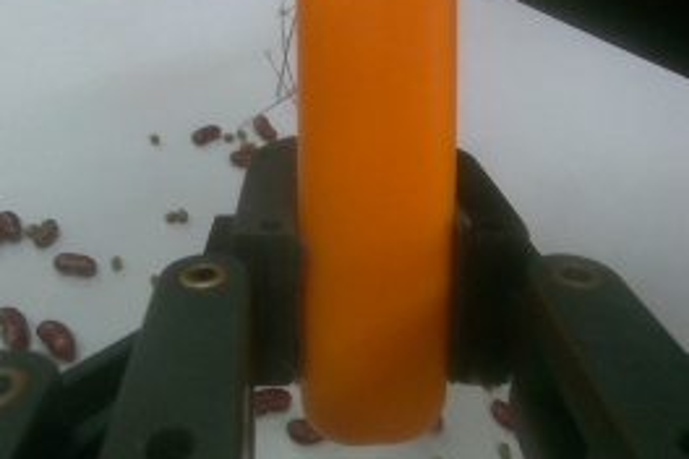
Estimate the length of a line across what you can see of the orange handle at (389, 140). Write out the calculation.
True size ~ 2.1 cm
Endpoints: (298, 140), (455, 140)
Apparent size = 455 - 298 = 157 px
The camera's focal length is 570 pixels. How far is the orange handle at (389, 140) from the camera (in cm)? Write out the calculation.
Depth = focal length * true size / apparent size = 570 * 2.1 / 157 = 7.6 cm
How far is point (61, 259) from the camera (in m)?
0.205
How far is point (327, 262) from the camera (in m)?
0.077
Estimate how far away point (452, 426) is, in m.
0.187
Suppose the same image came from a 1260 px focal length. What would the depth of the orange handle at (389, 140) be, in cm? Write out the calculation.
Depth = focal length * true size / apparent size = 1260 * 2.1 / 157 = 16.9 cm
